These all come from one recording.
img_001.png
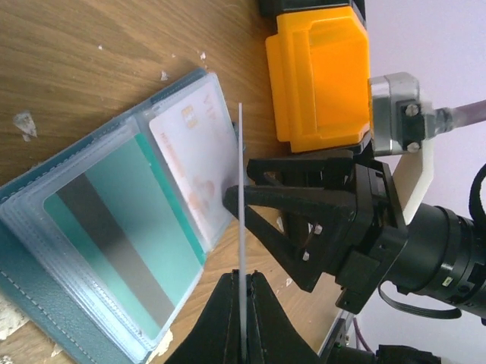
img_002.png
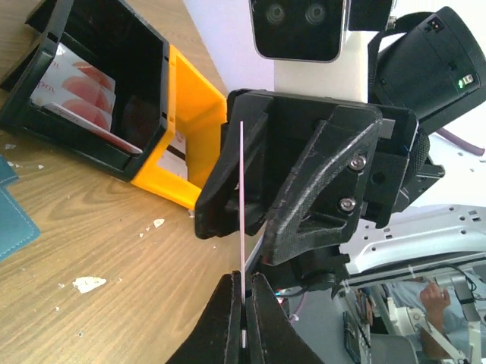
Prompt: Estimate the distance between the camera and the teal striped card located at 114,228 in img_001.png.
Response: Roughly 12 centimetres.

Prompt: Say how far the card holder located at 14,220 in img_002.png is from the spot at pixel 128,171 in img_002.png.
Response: Roughly 11 centimetres.

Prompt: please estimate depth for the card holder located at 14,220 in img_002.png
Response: Roughly 20 centimetres.

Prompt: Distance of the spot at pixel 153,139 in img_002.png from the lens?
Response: Roughly 29 centimetres.

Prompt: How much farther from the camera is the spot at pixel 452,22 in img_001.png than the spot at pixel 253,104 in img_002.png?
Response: 46 centimetres.

